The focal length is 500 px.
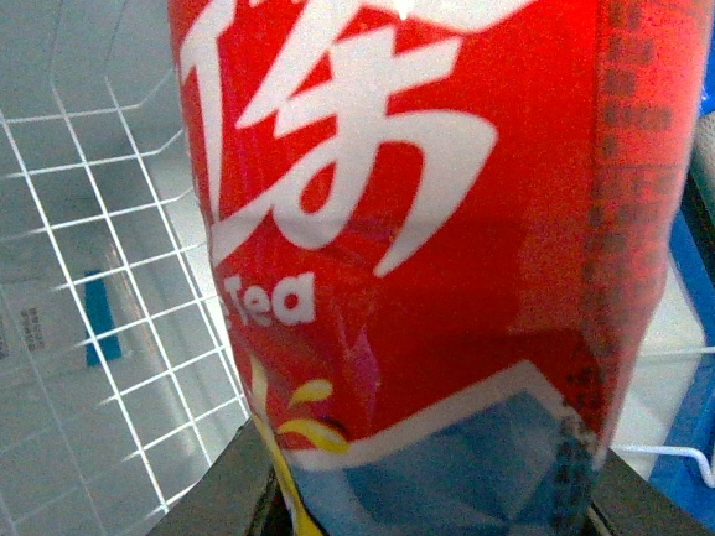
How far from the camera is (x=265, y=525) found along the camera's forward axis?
0.210ft

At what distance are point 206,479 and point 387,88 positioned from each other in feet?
0.19

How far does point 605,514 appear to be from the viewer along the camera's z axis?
6.6 cm

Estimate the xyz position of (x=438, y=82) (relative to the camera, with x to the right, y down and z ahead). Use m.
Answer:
(0.009, -0.020, 0.054)

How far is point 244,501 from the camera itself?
0.07 m

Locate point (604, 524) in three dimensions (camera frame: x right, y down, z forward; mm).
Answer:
(32, 34, 65)

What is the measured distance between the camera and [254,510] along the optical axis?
6.5cm

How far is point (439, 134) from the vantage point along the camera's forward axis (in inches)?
2.17

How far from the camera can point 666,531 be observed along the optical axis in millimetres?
63

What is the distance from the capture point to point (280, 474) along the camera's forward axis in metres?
0.07

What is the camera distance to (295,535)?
7.2cm

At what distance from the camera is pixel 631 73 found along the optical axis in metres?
0.06

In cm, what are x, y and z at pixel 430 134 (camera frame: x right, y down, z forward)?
(0.8, -1.5, 5.5)
